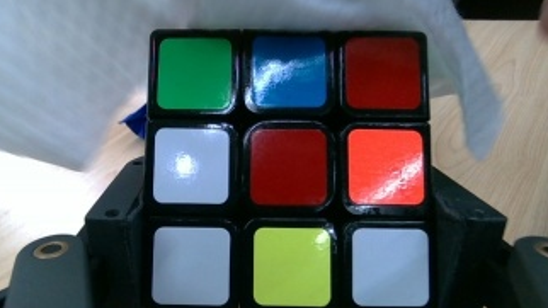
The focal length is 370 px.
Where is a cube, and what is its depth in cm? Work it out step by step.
Location: (290, 171)
Edge pixels: (145, 171), (429, 173)
Size in pixels = √((429 − 145)² + (173 − 171)²) = 284 px
Physical size ≈ 6.3 cm
Distance from the camera = focal length × physical size ÷ size in pixels = 370 × 6.3 ÷ 284 = 8.2 cm
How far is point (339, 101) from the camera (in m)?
0.083
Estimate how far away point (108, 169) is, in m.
0.319
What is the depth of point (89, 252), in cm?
7.4
